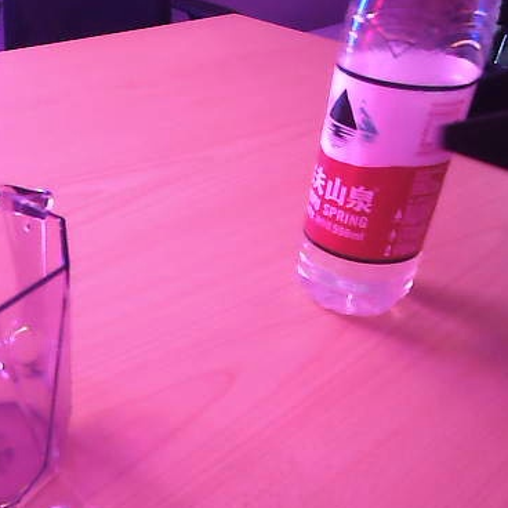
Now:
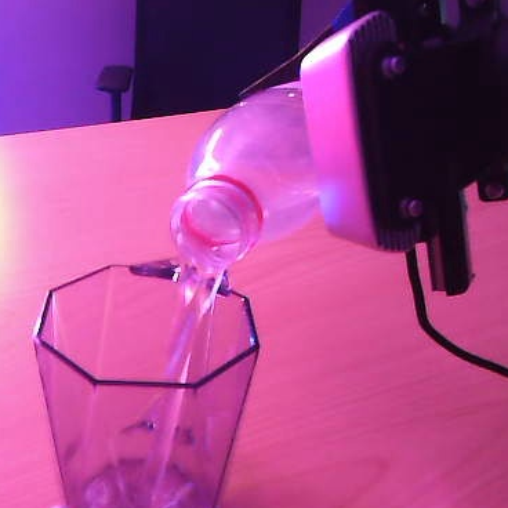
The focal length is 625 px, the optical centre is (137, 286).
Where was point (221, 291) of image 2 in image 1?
[36, 214]
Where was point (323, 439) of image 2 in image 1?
[176, 358]
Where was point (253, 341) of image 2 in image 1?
[63, 261]
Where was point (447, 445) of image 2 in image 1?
[292, 349]
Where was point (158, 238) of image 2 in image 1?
[14, 174]
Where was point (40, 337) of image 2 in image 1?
out of view
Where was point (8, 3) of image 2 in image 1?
out of view
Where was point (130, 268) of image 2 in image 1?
out of view
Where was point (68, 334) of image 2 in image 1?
out of view
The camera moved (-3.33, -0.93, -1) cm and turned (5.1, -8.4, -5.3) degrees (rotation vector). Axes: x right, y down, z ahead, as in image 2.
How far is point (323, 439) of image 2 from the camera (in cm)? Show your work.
Match in image 1: (176, 358)
Lens distortion: small
With the camera's turn undone = (176, 358) rotated by (-5.1, 8.4, 5.3) degrees = (261, 425)
Shift in x = 261 - 323 = -62 px
Pixels from centre = 261 - 137 = 124 px
Depth = (focal length * move right - pixels from centre * move ahead) / shift = (625 * (-3.33) - 124 * (-1)) / (-62) = (-2081.25 - (-124)) / (-62) = -1957.25 / (-62) = 31.6 cm
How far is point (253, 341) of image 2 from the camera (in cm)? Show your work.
Match in image 1: (63, 261)
Lens distortion: small
With the camera's turn undone = (63, 261) rotated by (-5.1, 8.4, 5.3) degrees = (155, 314)
Shift in x = 155 - 253 = -98 px
Pixels from centre = 155 - 137 = 18 px
Depth = (focal length * move right - pixels from centre * move ahead) / shift = (625 * (-3.33) - 18 * (-1)) / (-98) = (-2081.25 - (-18)) / (-98) = -2063.25 / (-98) = 21.1 cm
